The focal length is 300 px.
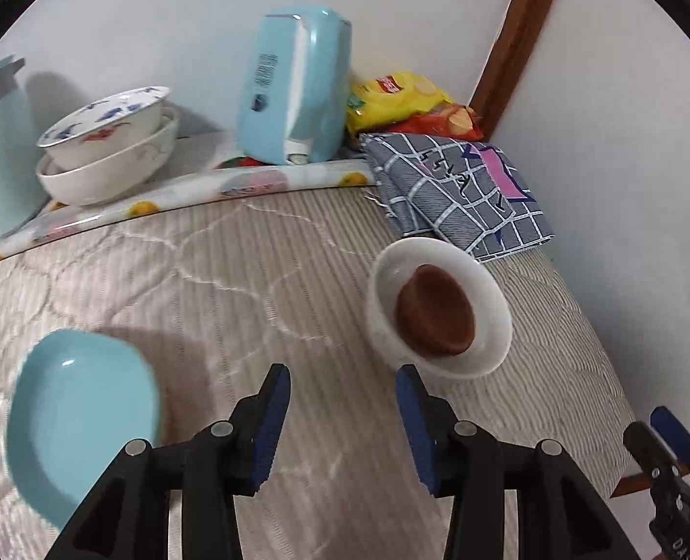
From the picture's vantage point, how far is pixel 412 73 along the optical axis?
0.401 meters

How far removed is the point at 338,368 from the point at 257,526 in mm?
133

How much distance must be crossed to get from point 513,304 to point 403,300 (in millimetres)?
186

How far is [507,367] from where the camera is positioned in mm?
257

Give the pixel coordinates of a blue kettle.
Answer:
(5, 157)

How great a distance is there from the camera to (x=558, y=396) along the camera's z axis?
0.807 ft

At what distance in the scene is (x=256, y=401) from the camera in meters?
0.088

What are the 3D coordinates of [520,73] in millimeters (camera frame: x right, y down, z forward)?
(363, -437, 431)

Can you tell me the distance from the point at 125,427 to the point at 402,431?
0.189 metres

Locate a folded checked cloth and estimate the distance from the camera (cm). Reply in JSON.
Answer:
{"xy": [455, 187], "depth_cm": 35.0}

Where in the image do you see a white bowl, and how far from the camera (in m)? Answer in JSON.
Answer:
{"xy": [489, 318], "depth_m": 0.228}

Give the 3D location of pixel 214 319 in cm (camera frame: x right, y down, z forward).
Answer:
(-10.4, 3.1, 22.3)

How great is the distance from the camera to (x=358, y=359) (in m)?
0.230

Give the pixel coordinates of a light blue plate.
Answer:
[80, 416]

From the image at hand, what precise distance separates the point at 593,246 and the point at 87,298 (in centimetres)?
72.0

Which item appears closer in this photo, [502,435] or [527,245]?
[502,435]

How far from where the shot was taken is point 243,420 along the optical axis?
3.09 inches

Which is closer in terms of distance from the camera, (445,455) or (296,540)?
(445,455)

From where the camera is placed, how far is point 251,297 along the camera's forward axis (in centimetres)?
24.3

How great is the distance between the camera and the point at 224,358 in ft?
0.674

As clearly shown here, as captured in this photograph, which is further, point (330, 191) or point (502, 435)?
point (330, 191)
